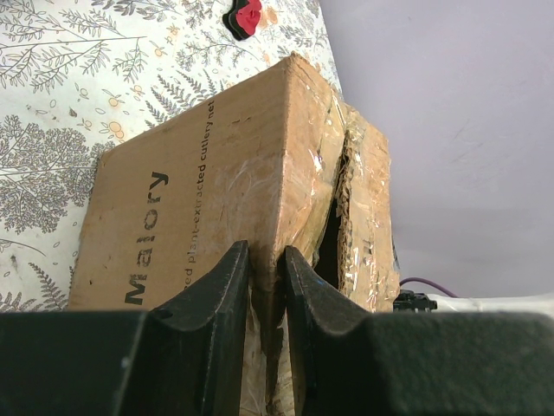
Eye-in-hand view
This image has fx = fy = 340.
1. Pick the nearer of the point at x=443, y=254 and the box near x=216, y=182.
The box near x=216, y=182
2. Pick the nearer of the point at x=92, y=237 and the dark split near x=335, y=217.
The dark split near x=335, y=217
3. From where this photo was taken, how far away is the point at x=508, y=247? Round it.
68cm
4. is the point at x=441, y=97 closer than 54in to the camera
Yes
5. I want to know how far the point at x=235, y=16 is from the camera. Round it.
45cm
